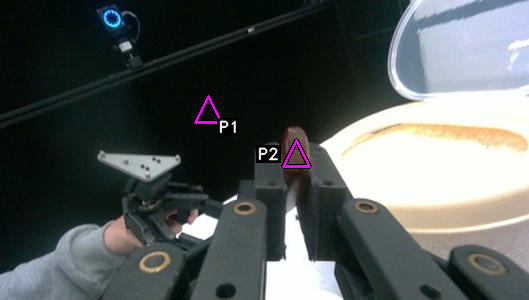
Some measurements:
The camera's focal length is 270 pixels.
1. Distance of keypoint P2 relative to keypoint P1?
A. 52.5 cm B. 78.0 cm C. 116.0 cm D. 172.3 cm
C. 116.0 cm
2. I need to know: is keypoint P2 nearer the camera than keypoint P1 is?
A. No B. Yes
B. Yes
